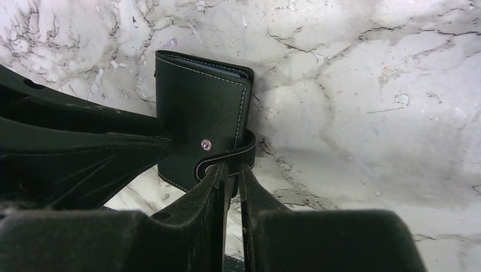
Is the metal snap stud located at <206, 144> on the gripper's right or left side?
Pretty sure it's left.
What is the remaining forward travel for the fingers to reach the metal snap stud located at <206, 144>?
It's 1.0in.
